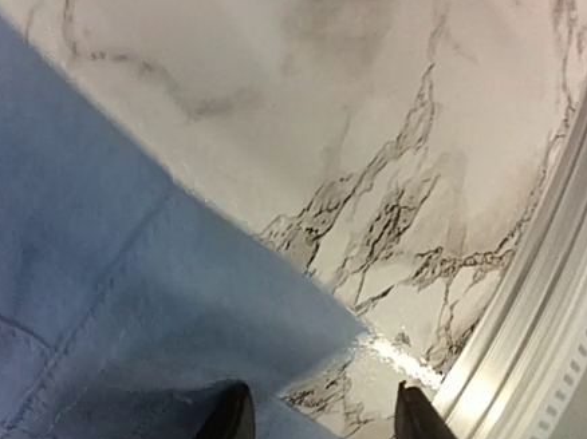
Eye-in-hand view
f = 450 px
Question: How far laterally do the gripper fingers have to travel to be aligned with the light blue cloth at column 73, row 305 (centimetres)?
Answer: left 6.5

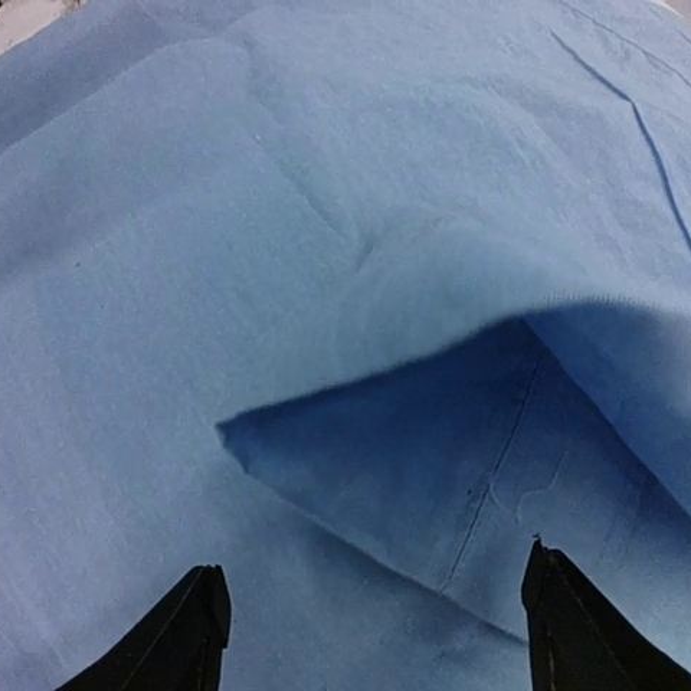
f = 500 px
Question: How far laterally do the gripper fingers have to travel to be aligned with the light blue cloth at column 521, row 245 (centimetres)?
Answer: right 5.8

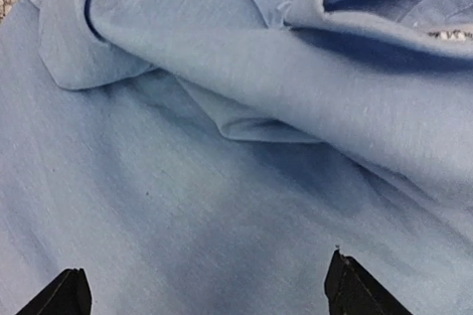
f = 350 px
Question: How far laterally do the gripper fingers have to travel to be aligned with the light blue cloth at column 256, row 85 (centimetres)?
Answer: right 1.9

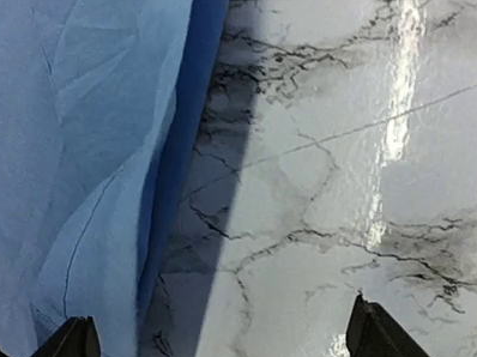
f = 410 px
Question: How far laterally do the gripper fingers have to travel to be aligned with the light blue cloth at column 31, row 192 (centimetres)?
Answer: left 10.9

